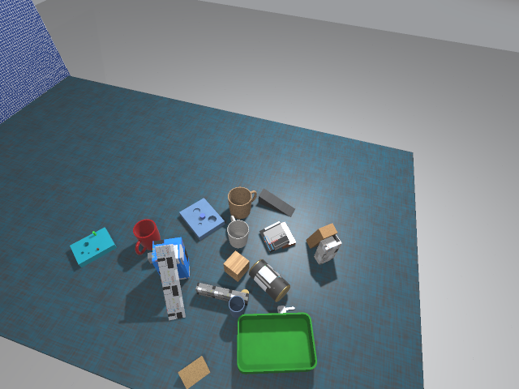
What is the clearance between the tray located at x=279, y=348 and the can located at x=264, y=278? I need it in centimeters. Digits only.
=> 3.8
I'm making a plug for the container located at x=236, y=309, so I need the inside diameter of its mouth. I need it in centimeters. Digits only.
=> 4.1
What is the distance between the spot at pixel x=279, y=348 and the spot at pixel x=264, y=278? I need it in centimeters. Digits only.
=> 19.0
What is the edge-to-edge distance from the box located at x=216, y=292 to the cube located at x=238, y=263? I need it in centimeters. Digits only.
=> 4.4
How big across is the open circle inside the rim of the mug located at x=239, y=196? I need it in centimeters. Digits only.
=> 8.0
